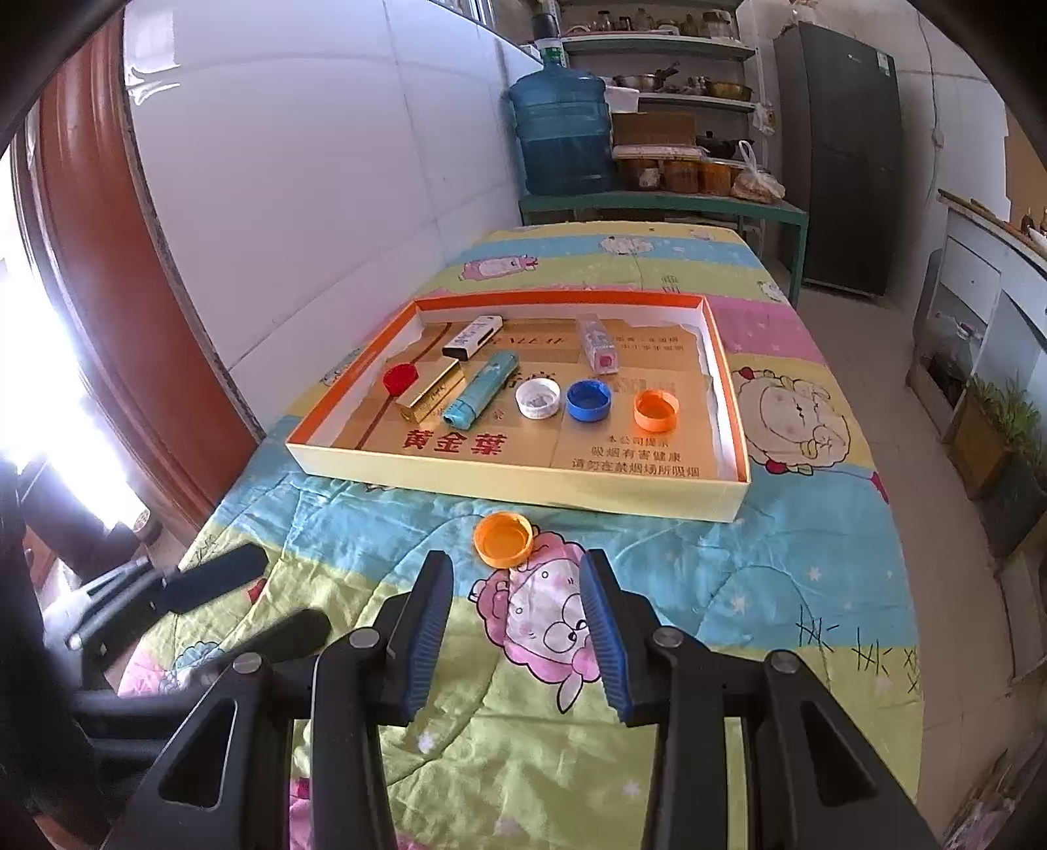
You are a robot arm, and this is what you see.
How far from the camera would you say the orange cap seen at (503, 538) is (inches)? 8.3 in
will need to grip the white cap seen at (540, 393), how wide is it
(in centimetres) 3.1 cm
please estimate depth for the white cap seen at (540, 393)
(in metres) 0.284 m
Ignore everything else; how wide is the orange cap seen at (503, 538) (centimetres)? 3.2 cm
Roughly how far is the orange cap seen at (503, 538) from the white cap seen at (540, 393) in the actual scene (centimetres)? 11.7 cm
